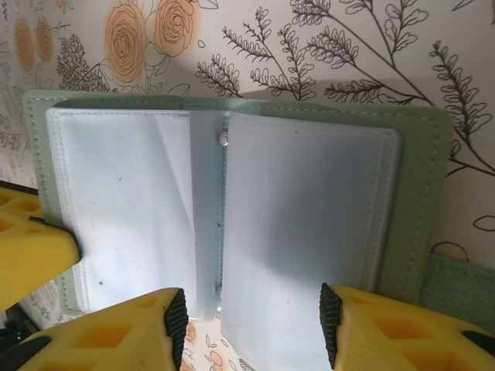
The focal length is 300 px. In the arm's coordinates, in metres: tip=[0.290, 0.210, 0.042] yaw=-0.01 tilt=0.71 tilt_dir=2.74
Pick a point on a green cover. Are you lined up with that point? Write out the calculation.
Green cover: at (425, 127)
Where the gripper would land if lowered vertically: (279, 281)
Error right in the picture ~ 0.038 m
Error up in the picture ~ 0.051 m
Picture right, in the arm's axes = (cos(yaw), sin(yaw)) = (cos(-0.01), sin(-0.01)) = (1.000, -0.010)
Picture up, in the arm's axes = (-sin(yaw), cos(yaw)) = (0.010, 1.000)
Move = error right * picture right + error up * picture up = 0.038 * (1.000, -0.010) + 0.051 * (0.010, 1.000) = (0.039, 0.051) m
Target = tip + move = (0.290, 0.210) + (0.039, 0.051) = (0.329, 0.261) m
Length of the move = sqrt(0.039**2 + 0.051**2) = 0.064 m
Lined up (within 0.02 m)? 0.064 >= 0.02, so no
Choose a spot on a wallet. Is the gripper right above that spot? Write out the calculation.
Wallet: at (246, 202)
Where the gripper would land if lowered vertically: (279, 281)
Error right in the picture ~ -0.013 m
Error up in the picture ~ 0.027 m
Picture right, in the arm's axes = (cos(yaw), sin(yaw)) = (cos(-0.01), sin(-0.01)) = (1.000, -0.010)
Picture up, in the arm's axes = (-sin(yaw), cos(yaw)) = (0.010, 1.000)
Move = error right * picture right + error up * picture up = -0.013 * (1.000, -0.010) + 0.027 * (0.010, 1.000) = (-0.013, 0.027) m
Target = tip + move = (0.290, 0.210) + (-0.013, 0.027) = (0.277, 0.237) m
Length of the move = sqrt((-0.013)**2 + 0.027**2) = 0.030 m
Lined up (within 0.02 m)? 0.030 >= 0.02, so no
